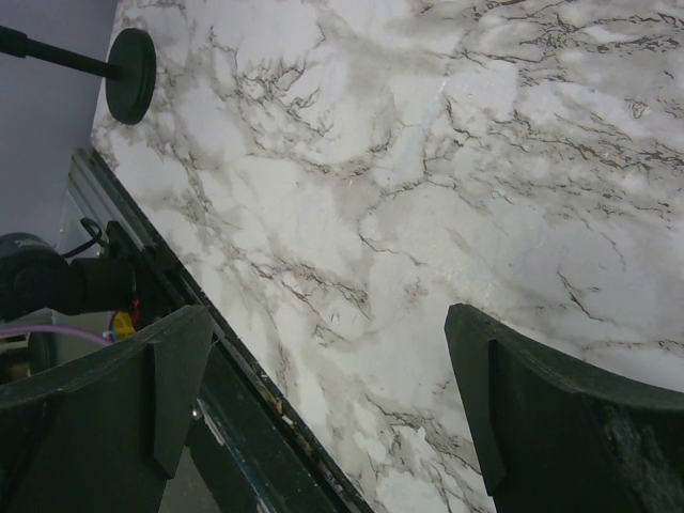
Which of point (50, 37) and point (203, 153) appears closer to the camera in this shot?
point (203, 153)

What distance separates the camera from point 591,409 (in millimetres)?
62

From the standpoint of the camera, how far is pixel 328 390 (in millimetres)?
303

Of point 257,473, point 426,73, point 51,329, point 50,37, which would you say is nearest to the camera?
point 426,73

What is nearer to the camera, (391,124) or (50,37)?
(391,124)

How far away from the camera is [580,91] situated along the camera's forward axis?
7.64 inches

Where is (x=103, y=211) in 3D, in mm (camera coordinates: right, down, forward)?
(-334, -66, 575)

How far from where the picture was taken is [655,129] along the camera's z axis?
17.6cm

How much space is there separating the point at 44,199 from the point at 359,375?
639mm

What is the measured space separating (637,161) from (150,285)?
0.459 m

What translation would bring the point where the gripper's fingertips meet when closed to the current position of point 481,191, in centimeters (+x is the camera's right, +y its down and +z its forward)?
(8.0, -5.6, 7.7)

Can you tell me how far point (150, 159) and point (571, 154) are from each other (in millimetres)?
443

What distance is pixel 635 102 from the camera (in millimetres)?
180

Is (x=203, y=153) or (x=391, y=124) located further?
(x=203, y=153)

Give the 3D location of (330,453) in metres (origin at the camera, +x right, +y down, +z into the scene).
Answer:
(-0.010, 0.141, 0.302)

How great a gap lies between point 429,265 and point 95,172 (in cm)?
54.9

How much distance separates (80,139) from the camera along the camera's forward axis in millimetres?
645

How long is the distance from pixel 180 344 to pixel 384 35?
0.234 metres

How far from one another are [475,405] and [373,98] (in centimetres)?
21.3

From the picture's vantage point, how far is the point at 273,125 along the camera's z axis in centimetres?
33.8

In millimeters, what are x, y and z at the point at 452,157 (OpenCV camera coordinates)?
(61, -57, 237)

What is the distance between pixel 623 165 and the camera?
183 millimetres

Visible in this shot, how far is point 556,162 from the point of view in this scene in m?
0.202

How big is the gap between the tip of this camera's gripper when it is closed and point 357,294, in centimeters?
13.5

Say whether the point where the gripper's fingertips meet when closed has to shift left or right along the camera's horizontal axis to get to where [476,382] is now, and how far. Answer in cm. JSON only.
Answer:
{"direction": "right", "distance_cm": 4.3}

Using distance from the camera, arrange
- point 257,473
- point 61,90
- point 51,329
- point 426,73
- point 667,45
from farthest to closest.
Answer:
1. point 61,90
2. point 51,329
3. point 257,473
4. point 426,73
5. point 667,45

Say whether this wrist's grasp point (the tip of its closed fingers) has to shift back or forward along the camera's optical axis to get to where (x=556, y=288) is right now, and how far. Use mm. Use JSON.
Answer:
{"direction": "forward", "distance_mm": 53}
